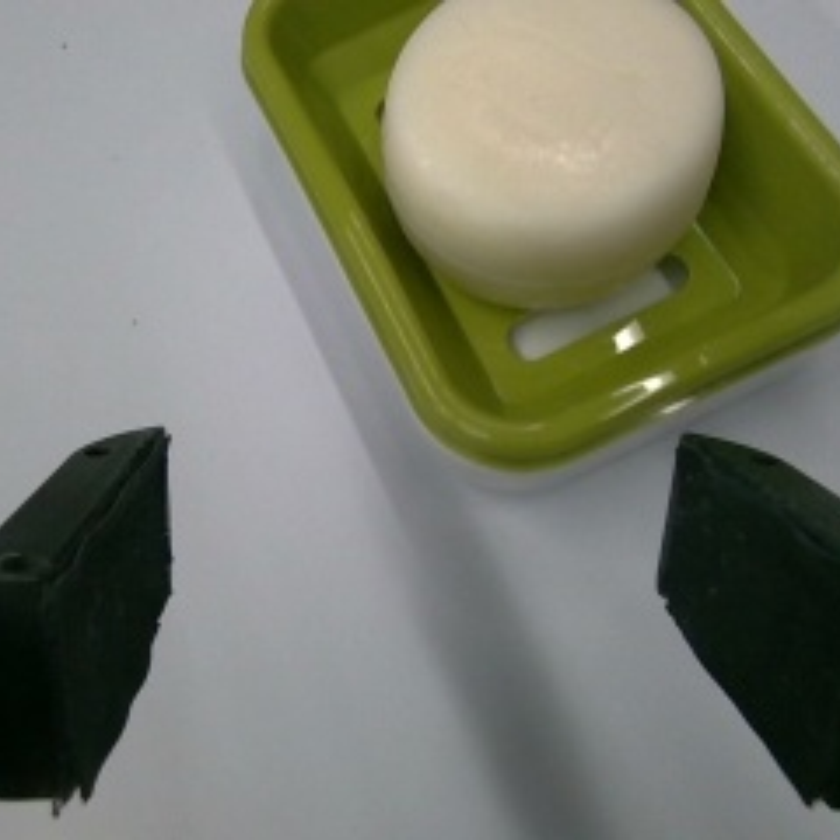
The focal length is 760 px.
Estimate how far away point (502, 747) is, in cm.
15.1
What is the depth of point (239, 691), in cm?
16.3
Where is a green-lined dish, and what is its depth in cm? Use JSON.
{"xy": [782, 250], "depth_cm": 15.2}
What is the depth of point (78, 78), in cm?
22.1
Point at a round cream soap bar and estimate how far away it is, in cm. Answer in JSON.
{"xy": [558, 96], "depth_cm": 14.0}
